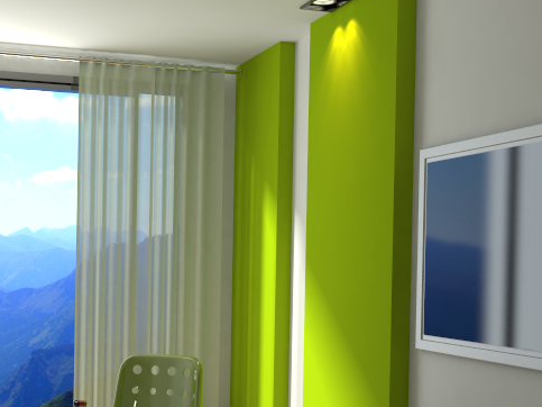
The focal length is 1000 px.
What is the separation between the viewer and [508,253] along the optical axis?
4009mm

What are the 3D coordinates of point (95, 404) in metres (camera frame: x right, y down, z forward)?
(-1.18, 1.35, 6.61)

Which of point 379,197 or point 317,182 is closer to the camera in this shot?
point 379,197

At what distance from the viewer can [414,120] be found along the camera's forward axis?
4.87 metres

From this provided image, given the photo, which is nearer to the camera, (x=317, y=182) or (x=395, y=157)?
(x=395, y=157)

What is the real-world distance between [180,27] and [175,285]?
1.82m

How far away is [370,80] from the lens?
16.8 feet

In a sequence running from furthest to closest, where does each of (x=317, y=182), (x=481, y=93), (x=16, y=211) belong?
(x=16, y=211) > (x=317, y=182) > (x=481, y=93)

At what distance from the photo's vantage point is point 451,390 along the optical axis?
4.42 meters

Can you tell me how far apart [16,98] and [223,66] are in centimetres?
625

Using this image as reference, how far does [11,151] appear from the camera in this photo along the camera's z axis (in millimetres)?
12660

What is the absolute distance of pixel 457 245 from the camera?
4.38m

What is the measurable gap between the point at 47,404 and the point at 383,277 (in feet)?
28.5

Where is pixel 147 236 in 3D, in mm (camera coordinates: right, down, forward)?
(-845, 227, 6788)

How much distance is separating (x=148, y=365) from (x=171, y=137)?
7.58 feet

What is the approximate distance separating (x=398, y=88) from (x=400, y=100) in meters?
0.06

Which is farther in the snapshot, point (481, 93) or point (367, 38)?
point (367, 38)

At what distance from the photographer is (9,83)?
670 centimetres

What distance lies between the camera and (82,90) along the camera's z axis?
6.74 metres

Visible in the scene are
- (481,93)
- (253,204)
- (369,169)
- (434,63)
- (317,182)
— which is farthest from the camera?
(253,204)

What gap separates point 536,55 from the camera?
13.0 ft

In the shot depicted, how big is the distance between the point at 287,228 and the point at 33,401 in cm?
734

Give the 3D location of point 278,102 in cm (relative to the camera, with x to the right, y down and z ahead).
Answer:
(5, -63, 636)
